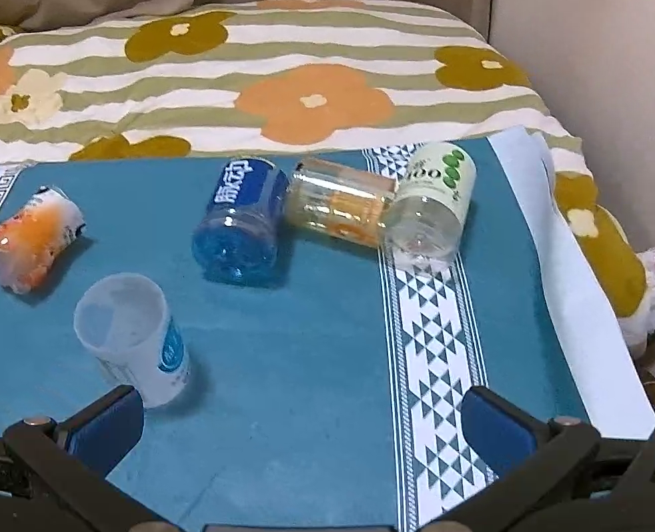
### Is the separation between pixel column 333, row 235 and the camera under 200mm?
nope

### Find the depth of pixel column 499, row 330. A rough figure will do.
357mm

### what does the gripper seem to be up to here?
it looks like it's getting ready to pick up one of the containers on the cloth.

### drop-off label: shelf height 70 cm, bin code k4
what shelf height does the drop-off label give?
70 cm

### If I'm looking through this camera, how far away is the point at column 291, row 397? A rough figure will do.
323mm

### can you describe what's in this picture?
a gripper's two jaws reach over a teal cloth holding a clear cup, a few bottle-like containers and a crumpled orange and white item, with a striped flowery cover behind.

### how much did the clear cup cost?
i can't tell the price of the cup from a photo.

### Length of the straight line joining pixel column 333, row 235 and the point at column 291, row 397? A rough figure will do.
138mm

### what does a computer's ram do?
holds data for short-term use

